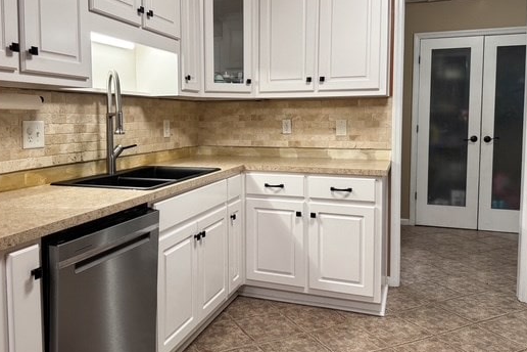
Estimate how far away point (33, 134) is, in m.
2.080
